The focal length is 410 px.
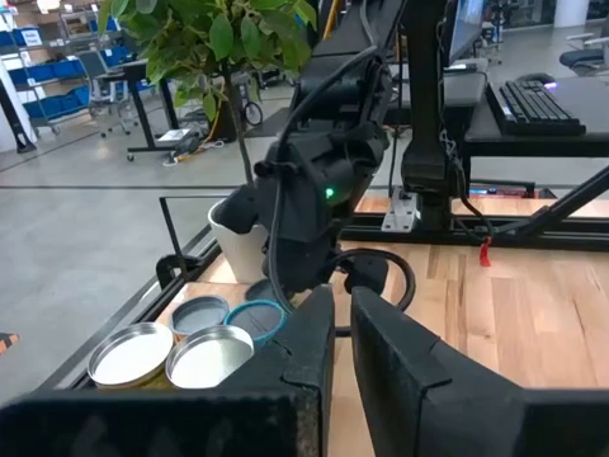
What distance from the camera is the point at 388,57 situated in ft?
1.18

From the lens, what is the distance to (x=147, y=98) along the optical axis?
5.51 meters

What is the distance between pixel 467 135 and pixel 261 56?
2.362 feet

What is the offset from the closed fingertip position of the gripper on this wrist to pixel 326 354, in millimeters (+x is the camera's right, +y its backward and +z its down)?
(-6, 39, 1)

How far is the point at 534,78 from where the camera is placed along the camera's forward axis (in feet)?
4.34

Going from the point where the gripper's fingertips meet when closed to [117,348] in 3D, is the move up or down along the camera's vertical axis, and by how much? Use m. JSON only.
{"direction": "down", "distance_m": 0.080}

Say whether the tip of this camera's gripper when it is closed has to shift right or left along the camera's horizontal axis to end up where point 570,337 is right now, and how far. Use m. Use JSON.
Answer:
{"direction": "right", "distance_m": 0.299}

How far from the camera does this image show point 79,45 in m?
5.49

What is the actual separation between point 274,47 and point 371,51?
12.5cm

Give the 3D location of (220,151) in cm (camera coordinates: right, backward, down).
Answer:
(-93.9, -457.4, -85.2)

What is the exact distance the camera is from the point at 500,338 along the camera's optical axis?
484 mm

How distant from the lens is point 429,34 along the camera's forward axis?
0.51 meters

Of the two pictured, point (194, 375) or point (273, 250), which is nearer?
point (194, 375)

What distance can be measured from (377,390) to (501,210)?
752 mm

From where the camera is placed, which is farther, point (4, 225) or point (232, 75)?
point (4, 225)

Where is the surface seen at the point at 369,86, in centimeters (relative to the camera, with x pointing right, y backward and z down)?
(5.4, -34.0, -11.7)

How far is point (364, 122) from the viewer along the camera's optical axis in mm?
341

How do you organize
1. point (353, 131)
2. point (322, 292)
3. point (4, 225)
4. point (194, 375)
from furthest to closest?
point (4, 225) > point (353, 131) > point (194, 375) > point (322, 292)

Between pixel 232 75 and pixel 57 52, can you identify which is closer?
pixel 232 75

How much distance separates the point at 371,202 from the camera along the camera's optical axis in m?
0.83

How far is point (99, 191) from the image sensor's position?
12.914ft

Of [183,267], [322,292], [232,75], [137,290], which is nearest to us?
[322,292]

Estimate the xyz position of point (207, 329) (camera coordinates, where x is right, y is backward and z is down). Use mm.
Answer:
(-82, -345, 85)

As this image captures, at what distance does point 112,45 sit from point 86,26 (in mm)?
365

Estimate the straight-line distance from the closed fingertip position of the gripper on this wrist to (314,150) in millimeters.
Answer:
220

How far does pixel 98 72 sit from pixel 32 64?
0.76 metres

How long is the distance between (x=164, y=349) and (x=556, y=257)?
0.57 meters
